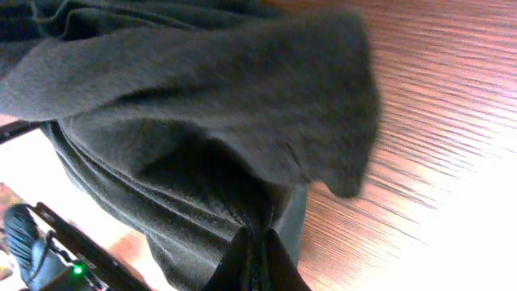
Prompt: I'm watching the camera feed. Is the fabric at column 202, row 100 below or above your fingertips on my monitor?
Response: Above

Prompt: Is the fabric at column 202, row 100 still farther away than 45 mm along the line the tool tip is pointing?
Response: Yes

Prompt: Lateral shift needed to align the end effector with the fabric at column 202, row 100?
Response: Left: 28 mm

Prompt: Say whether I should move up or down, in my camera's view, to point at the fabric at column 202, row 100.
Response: Up

